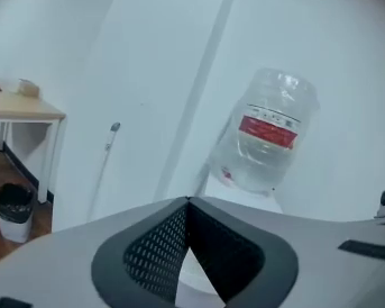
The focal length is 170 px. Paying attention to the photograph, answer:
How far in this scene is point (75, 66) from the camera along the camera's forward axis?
92.4cm

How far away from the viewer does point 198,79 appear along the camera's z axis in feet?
1.983

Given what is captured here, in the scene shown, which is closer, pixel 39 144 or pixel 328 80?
pixel 328 80

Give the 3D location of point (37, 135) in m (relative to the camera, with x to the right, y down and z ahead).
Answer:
(-1.290, -0.082, 1.129)

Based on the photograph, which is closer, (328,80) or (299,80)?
(299,80)

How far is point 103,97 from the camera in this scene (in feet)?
2.117

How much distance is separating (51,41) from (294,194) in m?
2.039

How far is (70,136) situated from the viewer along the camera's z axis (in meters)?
0.719

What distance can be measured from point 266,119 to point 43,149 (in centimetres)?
157.3

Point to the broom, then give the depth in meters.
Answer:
(113, 135), 0.667 meters

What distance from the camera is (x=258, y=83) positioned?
566 mm

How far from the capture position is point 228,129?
0.682 metres

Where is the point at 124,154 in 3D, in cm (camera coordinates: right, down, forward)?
(-27.8, 0.9, 67.2)

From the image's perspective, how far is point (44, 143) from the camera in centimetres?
109.2

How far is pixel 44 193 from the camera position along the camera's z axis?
1.130 m

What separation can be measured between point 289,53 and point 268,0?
33.8cm

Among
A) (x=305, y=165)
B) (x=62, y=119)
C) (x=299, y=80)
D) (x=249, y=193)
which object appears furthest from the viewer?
(x=62, y=119)

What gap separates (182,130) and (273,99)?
1.232ft
